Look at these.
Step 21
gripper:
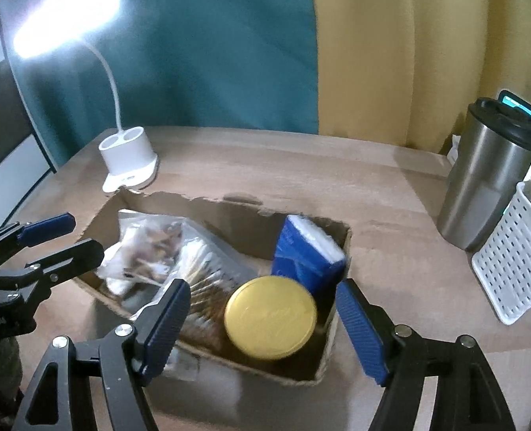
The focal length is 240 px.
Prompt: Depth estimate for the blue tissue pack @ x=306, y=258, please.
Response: Roughly 6.5 inches.

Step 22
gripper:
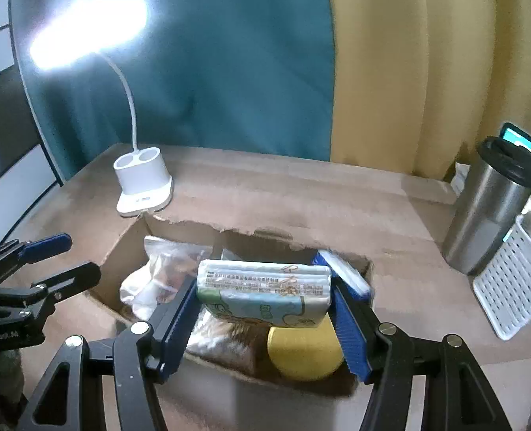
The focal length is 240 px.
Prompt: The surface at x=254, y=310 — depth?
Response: Close to 4.2 inches.

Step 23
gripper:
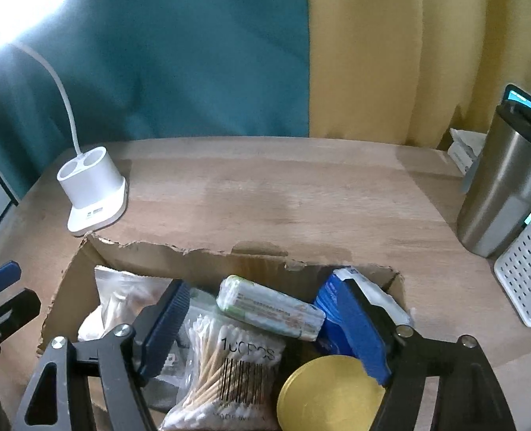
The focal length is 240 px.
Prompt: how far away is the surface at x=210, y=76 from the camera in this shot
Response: Roughly 12.3 inches.

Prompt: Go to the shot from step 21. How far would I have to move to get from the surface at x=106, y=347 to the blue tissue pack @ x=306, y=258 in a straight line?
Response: ~5.3 inches

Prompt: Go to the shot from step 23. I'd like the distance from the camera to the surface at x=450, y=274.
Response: I'd say 7.5 inches.

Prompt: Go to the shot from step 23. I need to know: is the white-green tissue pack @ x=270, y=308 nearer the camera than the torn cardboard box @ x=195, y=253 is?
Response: yep

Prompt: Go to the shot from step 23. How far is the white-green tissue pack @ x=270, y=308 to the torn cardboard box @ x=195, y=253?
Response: Just about 2.5 inches.

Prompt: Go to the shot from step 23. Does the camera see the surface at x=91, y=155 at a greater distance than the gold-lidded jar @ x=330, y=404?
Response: yep

